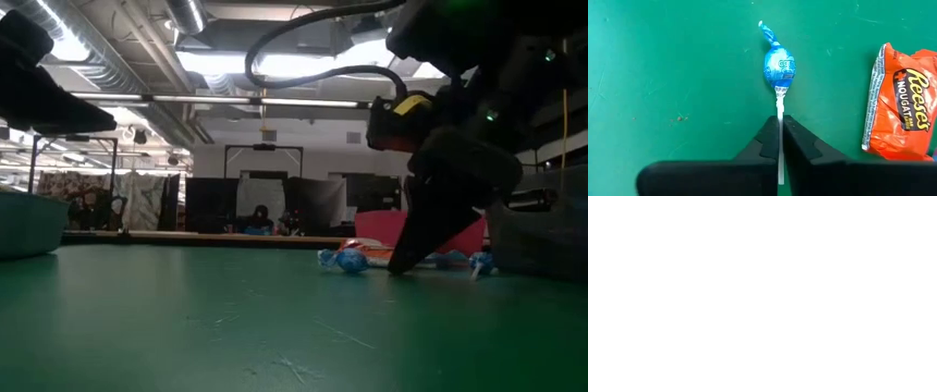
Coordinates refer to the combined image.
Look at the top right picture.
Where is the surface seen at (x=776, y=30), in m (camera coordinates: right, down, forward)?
(0.009, -0.042, 0.109)

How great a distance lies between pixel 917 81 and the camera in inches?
3.35

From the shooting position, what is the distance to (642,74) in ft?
0.348

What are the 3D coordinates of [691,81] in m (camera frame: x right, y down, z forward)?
(-0.042, -0.010, 0.105)

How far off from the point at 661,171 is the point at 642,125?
8.3 cm

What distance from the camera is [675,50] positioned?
0.108 metres

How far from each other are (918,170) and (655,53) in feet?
0.420

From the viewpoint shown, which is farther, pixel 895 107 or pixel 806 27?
pixel 806 27

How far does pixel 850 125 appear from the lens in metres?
0.100

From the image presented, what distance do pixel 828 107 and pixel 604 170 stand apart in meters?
0.131

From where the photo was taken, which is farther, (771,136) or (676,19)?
(676,19)

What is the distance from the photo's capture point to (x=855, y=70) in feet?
0.343

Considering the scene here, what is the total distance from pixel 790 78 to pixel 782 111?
19 mm

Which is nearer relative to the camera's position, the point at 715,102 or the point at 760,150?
the point at 760,150

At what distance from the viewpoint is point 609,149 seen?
10.0cm

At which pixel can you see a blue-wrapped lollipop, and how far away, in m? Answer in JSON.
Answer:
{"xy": [779, 65], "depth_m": 0.092}

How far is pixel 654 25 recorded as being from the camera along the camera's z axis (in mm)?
111

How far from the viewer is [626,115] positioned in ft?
0.336
